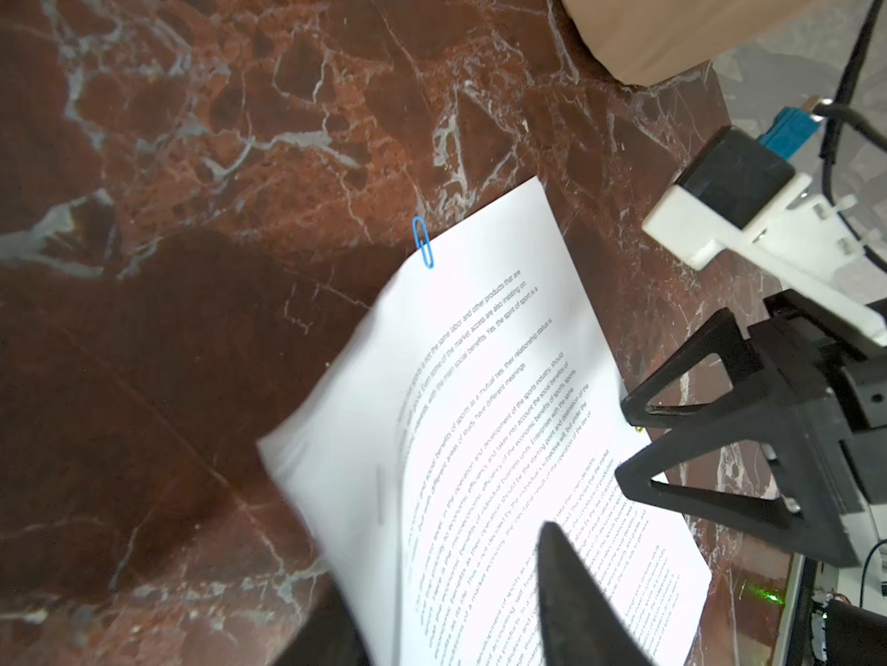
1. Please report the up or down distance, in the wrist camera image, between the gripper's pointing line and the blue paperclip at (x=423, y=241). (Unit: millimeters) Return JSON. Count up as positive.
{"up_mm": 46}
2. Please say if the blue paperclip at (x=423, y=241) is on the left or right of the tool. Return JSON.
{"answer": "left"}
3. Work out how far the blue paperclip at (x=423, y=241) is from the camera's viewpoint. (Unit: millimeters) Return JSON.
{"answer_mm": 165}
